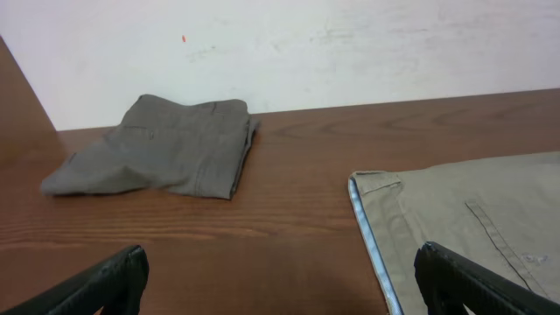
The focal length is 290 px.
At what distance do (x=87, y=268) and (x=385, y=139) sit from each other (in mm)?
444

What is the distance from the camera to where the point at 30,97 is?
57.6 cm

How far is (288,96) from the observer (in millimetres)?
574

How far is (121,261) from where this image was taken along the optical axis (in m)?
0.081

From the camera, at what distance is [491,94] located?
57.4cm

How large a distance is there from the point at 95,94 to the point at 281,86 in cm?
37.7

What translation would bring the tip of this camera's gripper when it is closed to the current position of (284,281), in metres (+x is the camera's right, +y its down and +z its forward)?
(0.004, 0.085, 0.178)

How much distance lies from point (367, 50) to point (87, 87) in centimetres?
55.3

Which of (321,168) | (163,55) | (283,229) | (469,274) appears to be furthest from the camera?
(163,55)

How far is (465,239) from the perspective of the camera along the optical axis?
272mm

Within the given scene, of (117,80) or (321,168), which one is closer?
(321,168)

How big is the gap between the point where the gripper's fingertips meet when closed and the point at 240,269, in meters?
0.215

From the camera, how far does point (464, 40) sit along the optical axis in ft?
1.696

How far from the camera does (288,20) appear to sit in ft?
1.630

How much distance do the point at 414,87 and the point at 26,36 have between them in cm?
73.6

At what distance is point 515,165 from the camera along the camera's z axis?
359 millimetres

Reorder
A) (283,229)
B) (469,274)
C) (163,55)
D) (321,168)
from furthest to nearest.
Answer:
1. (163,55)
2. (321,168)
3. (283,229)
4. (469,274)

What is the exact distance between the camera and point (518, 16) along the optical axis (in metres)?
0.496

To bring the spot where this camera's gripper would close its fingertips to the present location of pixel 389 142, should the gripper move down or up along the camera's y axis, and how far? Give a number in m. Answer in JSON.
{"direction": "up", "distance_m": 0.060}

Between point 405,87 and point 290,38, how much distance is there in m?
0.249

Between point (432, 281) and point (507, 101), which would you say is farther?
point (507, 101)

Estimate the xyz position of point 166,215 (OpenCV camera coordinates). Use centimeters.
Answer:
(-15.0, 7.5, 37.0)

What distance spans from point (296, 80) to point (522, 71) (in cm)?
44.3

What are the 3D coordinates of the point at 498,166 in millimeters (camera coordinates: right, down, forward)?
(277, 11, 359)

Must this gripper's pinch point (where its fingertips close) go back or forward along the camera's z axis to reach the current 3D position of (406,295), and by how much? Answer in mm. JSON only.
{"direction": "forward", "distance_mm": 141}

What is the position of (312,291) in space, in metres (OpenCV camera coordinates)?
(0.028, 0.123, 0.261)

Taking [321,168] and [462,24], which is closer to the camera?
[321,168]
